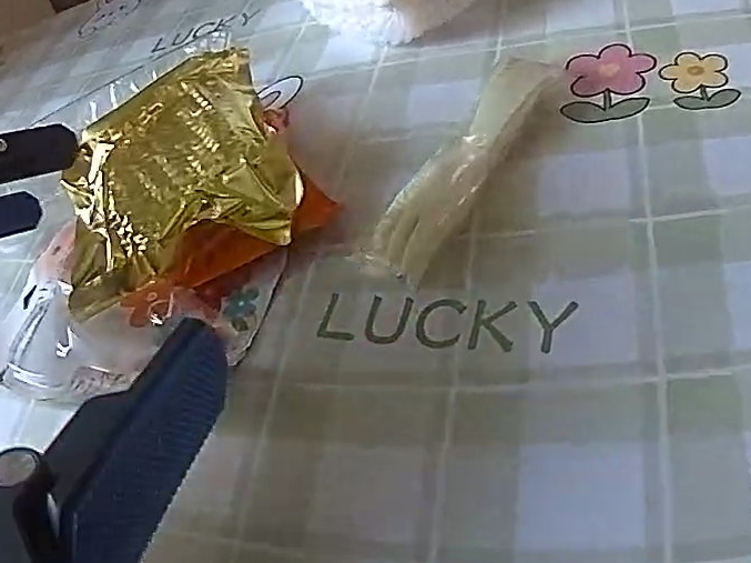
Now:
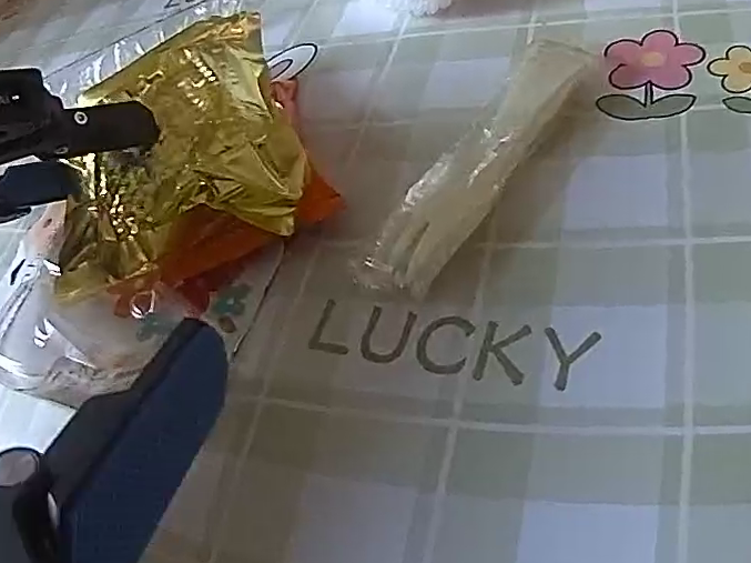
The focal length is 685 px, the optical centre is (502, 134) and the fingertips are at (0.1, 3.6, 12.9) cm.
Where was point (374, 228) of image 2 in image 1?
[368, 230]
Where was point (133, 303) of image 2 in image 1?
[150, 313]
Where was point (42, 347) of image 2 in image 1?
[65, 358]
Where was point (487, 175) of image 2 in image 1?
[466, 177]
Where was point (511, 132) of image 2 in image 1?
[486, 139]
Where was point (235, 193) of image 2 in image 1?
[235, 209]
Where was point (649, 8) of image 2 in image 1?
[604, 26]
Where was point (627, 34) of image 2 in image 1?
[584, 50]
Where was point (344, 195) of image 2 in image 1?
[338, 204]
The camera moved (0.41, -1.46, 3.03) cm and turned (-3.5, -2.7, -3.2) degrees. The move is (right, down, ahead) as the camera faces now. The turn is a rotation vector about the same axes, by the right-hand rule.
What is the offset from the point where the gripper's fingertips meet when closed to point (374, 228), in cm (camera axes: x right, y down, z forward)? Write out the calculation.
Match in image 1: (368, 230)
Lens distortion: small
With the camera's turn undone = (368, 230) rotated by (3.5, 2.7, 3.2) degrees = (398, 180)
Shift in y = 180 - 228 = -48 px
Pixels from centre = 180 - 134 = 46 px
Depth = (focal length * move down - pixels from centre * move ahead) / shift = (685 * (-1.46) - 46 * 3.03) / (-48) = (-1000.1 - 139.38) / (-48) = -1139.48 / (-48) = 23.7 cm
Right of the camera = (x - centre x) * depth / focal length = (374 - 502) * 23.7 / 685 = -4.4 cm
Down from the camera = (y - centre y) * depth / focal length = (228 - 134) * 23.7 / 685 = 3.3 cm
From the fingertips = (right, down, depth) - fingertips = (-4.4, 3.3, 23.7) - (0.1, 3.6, 12.9) = (-4.5, -0.3, 10.8) cm
Would closing now pinch that exact spot? no
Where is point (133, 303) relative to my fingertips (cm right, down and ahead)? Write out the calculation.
Match in image 1: (150, 313)
Lens distortion: noticeable, but triangulation still works here
With the camera's turn undone = (150, 313) rotated by (3.5, 2.7, 3.2) degrees = (186, 247)
Shift in y = 247 - 303 = -56 px
Pixels from centre = 247 - 134 = 113 px
Depth = (focal length * move down - pixels from centre * move ahead) / shift = (685 * (-1.46) - 113 * 3.03) / (-56) = (-1000.1 - 342.39) / (-56) = -1342.49 / (-56) = 24.0 cm
Right of the camera ≈ -14.8 cm
Down from the camera ≈ 6.7 cm
From the fingertips = (right, down, depth) - fingertips = (-14.8, 6.7, 24.0) - (0.1, 3.6, 12.9) = (-14.9, 3.1, 11.1) cm
Would closing now pinch that exact spot? no
